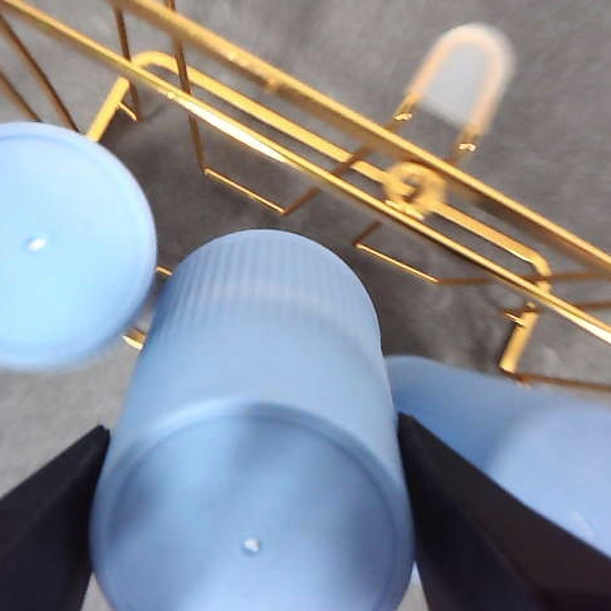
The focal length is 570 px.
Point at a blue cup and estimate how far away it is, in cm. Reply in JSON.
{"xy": [252, 493], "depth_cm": 9.3}
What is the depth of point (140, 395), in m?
0.106
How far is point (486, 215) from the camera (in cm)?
28.3
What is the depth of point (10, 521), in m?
0.084
